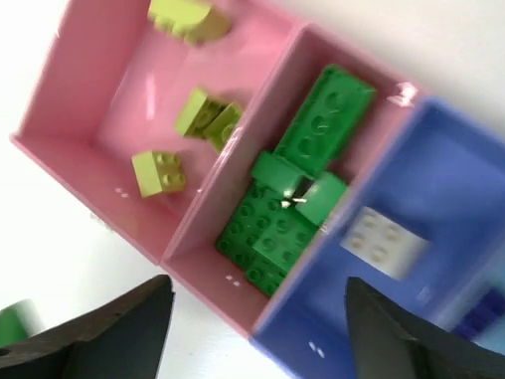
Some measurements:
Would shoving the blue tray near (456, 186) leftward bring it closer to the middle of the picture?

yes

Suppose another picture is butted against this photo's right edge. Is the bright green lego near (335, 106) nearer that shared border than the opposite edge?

yes

